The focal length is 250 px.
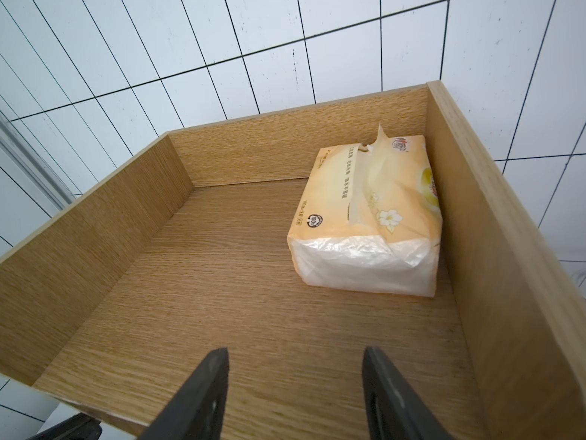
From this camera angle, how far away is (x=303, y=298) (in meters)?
0.198

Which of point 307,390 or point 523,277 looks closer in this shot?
point 523,277

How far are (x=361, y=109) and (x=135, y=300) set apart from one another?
0.916 ft

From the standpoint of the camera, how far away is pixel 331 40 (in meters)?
0.283

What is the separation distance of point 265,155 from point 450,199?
21.1 cm

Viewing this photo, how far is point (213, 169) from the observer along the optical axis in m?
0.348

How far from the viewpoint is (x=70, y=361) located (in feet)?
0.675

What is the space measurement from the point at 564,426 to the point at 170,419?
10.7cm

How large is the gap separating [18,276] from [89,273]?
0.049m

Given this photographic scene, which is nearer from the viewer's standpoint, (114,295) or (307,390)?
(307,390)

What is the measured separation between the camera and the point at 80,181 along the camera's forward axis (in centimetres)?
54.8

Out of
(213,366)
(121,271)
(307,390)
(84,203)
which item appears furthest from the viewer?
(121,271)

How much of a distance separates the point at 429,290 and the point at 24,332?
297 millimetres

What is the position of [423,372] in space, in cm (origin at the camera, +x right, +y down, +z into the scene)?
(7.4, 8.0, 14.2)

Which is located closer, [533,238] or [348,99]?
[533,238]

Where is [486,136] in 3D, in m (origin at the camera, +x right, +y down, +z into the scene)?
(0.230, -0.093, 0.295)

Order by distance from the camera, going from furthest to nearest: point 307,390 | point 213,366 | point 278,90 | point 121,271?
1. point 278,90
2. point 121,271
3. point 307,390
4. point 213,366

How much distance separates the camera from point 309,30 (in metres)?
0.283

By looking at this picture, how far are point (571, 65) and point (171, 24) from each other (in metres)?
0.440

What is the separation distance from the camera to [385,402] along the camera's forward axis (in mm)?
75

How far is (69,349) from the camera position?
0.214 meters

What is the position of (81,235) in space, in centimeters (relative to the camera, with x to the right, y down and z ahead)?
(-19.5, 1.3, 23.5)

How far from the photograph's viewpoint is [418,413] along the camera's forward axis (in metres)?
0.064
